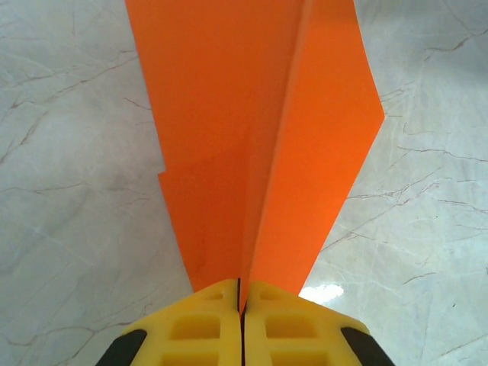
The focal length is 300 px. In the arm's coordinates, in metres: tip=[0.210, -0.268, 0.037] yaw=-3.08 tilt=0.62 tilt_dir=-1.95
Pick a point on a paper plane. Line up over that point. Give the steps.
Paper plane: pixel (252, 137)
Going straight down, the gripper lands at: (225, 282)
Gap right in the image ≈ 0.010 m
Gap up in the image ≈ 0.056 m
Image right, in the arm's axes = (cos(yaw), sin(yaw)) = (cos(-3.08), sin(-3.08)) = (-0.998, -0.062)
Image up, in the arm's axes = (-sin(yaw), cos(yaw)) = (0.062, -0.998)
Move = gap right × image right + gap up × image up = 0.010 × (-0.998, -0.062) + 0.056 × (0.062, -0.998) = (-0.007, -0.057) m
Target = tip + move = (0.210, -0.268) + (-0.007, -0.057) = (0.203, -0.325) m
Length of the move = √((-0.007)² + (-0.057)²) = 0.057 m
Lined up before moving (within 0.02 m)? 0.057 ≥ 0.02, so no
